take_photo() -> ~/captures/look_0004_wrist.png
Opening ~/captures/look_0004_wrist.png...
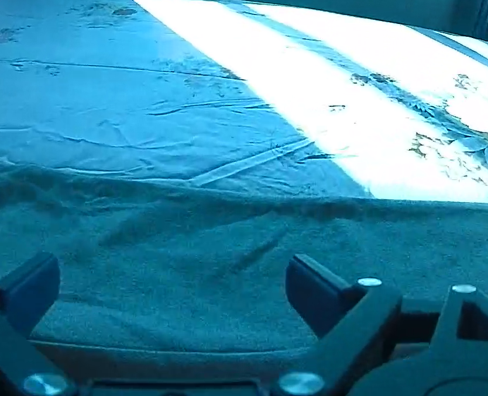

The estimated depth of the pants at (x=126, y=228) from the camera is 13.4 inches.
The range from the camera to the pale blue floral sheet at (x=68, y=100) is 20.4 inches.
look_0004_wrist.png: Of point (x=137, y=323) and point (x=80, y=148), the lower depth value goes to point (x=137, y=323).
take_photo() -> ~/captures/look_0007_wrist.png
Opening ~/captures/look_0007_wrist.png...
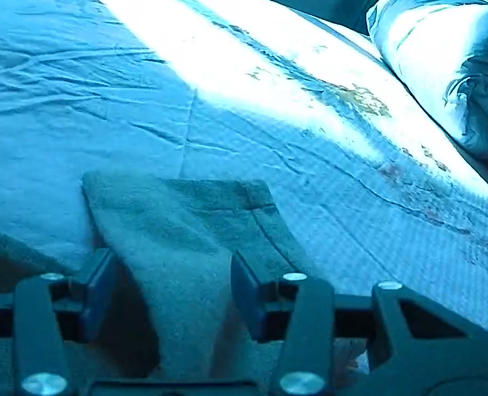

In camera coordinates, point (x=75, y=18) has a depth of 19.9 inches.
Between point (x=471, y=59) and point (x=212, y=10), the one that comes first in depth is point (x=471, y=59).
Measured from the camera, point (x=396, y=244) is 14.4 inches away.
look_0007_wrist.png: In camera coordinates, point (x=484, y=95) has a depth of 24.3 inches.
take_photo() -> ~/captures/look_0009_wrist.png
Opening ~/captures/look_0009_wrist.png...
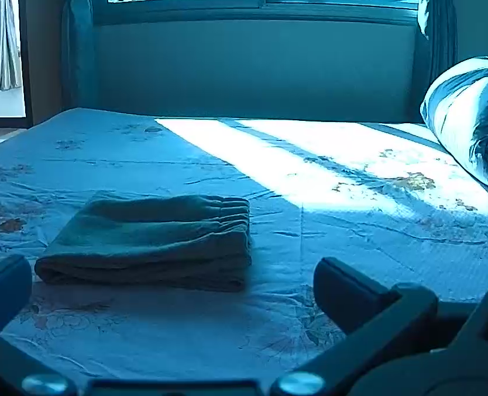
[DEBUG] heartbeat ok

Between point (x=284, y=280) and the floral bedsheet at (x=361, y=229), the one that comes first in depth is point (x=284, y=280).
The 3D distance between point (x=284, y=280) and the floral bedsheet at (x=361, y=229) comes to 8.3 inches.
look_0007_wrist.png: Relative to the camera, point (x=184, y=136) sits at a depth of 14.8 inches.
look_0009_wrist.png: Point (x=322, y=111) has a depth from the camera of 76.6 inches.
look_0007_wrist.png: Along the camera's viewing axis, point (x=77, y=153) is 12.0 inches out.
